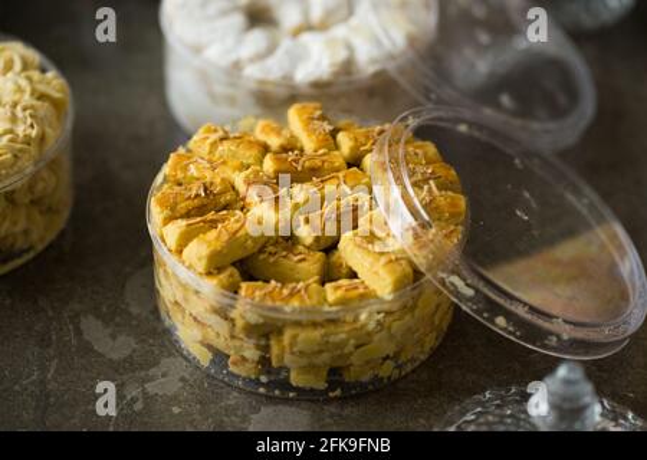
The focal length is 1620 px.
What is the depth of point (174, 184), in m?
0.75
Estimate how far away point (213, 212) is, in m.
0.73
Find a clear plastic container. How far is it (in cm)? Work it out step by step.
Position in the image: (298, 335)
Edges: (163, 315), (433, 350)
Span in the image = √((433 − 163)² + (350 − 315)²) = 272 px
Actual span ≈ 12.1 cm
Distance from the camera = focal length × actual span ÷ span in the image = 1620 × 12.1 ÷ 272 = 72.1 cm
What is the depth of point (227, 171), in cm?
74.8
